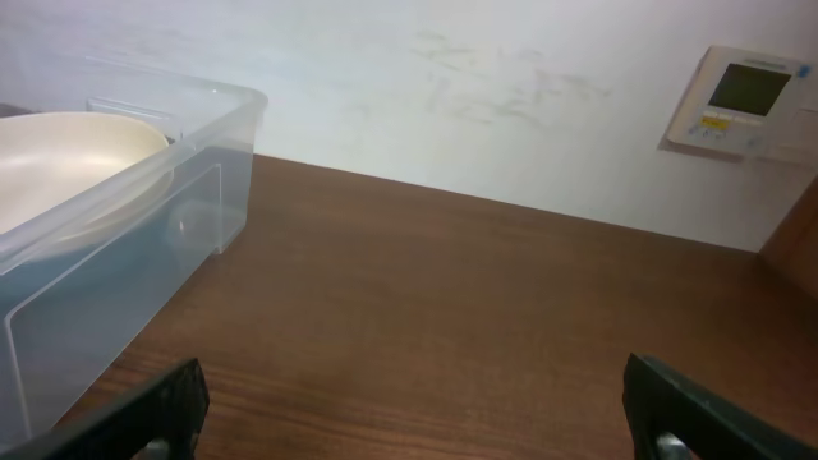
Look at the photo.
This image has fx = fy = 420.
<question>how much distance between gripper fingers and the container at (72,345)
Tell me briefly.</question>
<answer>8.9 in, roughly.</answer>
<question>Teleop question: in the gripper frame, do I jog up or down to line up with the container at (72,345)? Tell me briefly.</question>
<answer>The gripper should go down.</answer>
